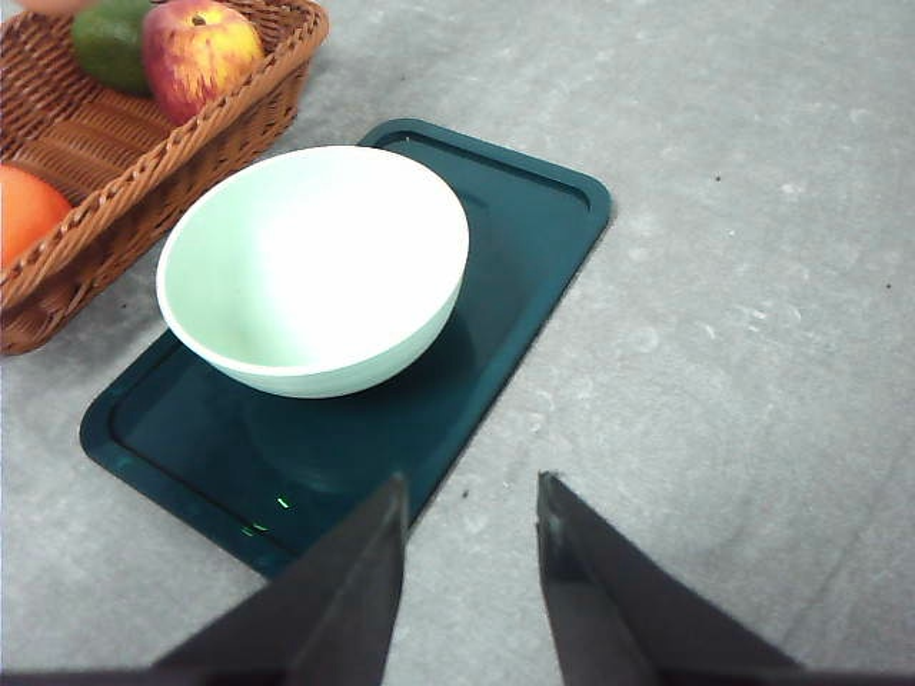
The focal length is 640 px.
Input: If you counted objects on each side of the photo's vertical midline, which side's count, right or left, would leave out the apple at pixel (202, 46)?
Output: Right.
Input: If the photo were cut vertically halfway between the apple and the orange at pixel (33, 206), would the orange at pixel (33, 206) be on the left or right piece?
Output: Left.
Input: If y increases upward from the bottom of the image, is the y of the orange at pixel (33, 206) minus the y of the apple positive or negative?
Output: Negative.
